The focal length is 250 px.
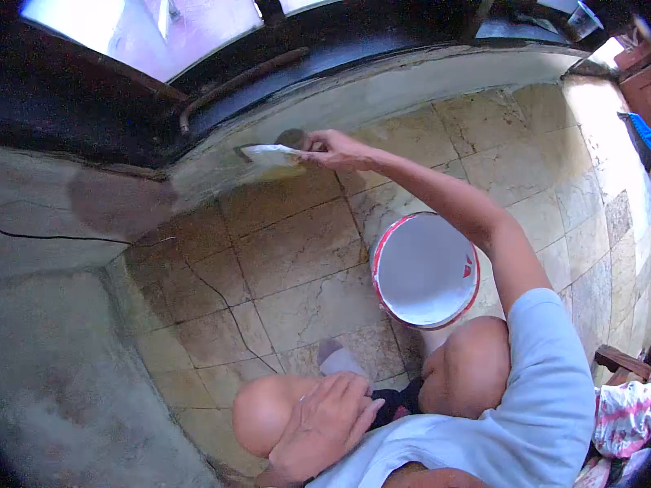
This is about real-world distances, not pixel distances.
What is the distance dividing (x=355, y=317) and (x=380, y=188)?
30.2cm

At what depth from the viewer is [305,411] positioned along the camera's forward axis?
21.2 cm

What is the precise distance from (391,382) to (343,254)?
1.146 feet

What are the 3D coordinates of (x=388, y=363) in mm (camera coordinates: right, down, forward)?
(155, 293, 549)

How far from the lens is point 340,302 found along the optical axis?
1.857 feet

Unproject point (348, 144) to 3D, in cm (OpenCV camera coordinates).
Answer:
(3.5, -14.8, 35.2)

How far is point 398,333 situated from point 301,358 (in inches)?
9.71

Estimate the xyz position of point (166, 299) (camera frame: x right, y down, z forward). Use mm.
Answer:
(-457, 158, 601)

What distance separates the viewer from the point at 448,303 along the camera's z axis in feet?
1.358

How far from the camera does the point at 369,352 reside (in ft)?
1.822

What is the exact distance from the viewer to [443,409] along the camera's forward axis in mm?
196

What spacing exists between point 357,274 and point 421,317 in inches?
8.23

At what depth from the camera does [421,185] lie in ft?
1.043

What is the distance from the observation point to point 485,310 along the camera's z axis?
35.9 centimetres

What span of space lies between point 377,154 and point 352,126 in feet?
0.662

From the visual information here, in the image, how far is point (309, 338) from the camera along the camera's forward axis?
575 mm

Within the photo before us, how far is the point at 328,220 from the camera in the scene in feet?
1.833
